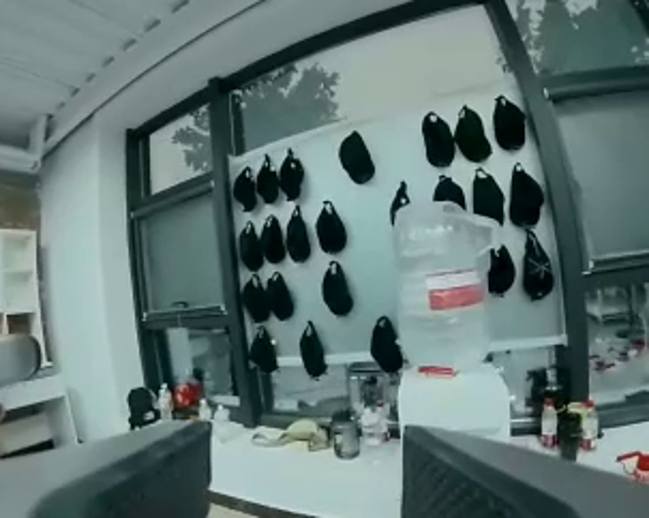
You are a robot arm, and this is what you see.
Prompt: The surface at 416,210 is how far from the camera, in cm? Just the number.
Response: 88.2

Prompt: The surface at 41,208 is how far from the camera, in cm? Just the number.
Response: 245.4

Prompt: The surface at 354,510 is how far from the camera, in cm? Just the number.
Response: 120.2

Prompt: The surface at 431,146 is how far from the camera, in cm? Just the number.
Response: 143.7

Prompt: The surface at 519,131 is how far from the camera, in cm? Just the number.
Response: 127.6

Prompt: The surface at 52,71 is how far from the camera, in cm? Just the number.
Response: 169.5

